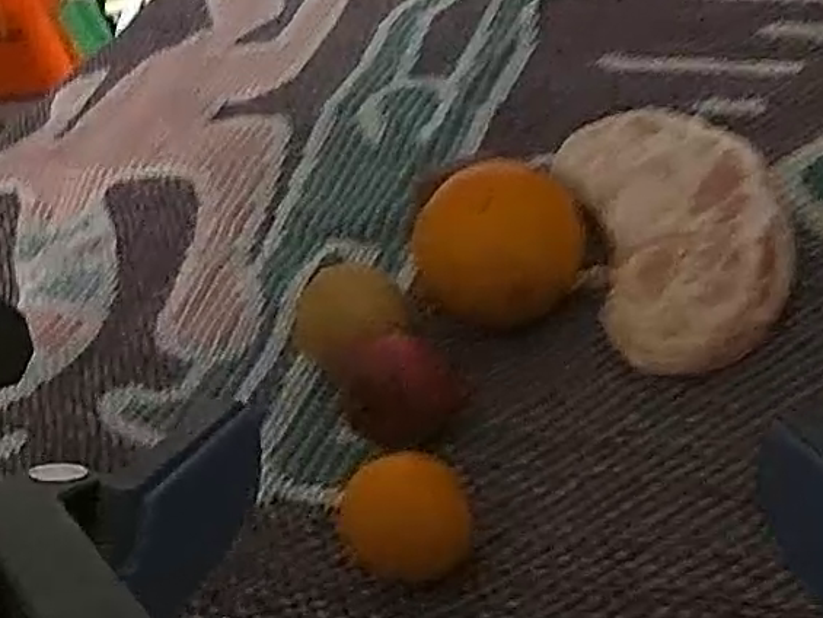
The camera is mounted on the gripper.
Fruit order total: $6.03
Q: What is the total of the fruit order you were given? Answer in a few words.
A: $6.03
Q: Can you tell how far the red fruit at column 401, row 384 is from the camera?
A: 8.6 in
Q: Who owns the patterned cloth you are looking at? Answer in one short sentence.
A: I can't tell who owns it from the photo.
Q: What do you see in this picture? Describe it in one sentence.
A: Several round, fruit-like objects in orange, yellowish and red lie beside a pale, curved, bread-like item on a dark ribbed cloth with pink and green designs, with parts of a gripper at the edges.
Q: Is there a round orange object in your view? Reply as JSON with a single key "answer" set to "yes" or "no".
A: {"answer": "yes"}
Q: Planning a pinch grasp on the yellowish fruit at column 350, row 308: how wide is it?
A: 1.1 in
